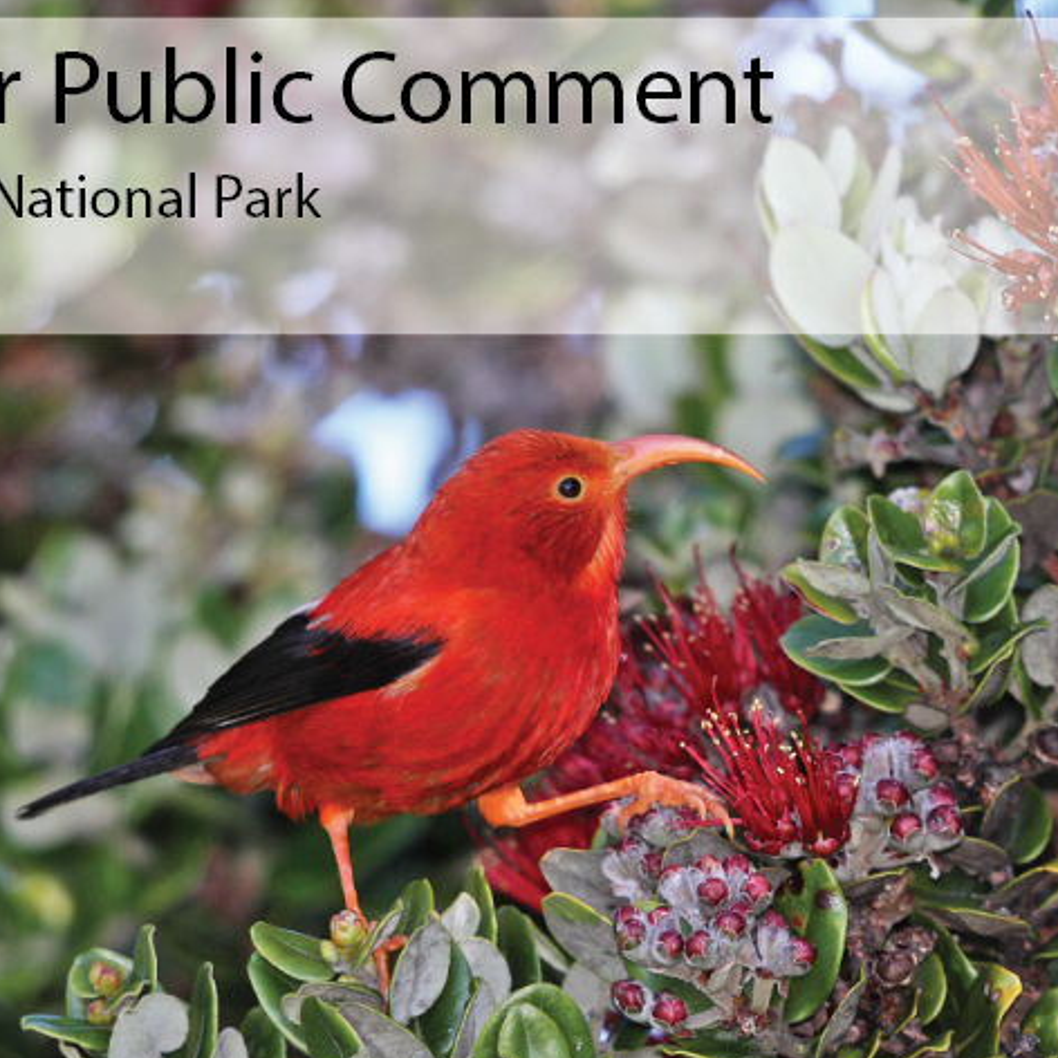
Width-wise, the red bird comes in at 2.0 inches.
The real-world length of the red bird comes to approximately 5.1 inches.
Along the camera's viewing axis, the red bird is 13.3 inches out.
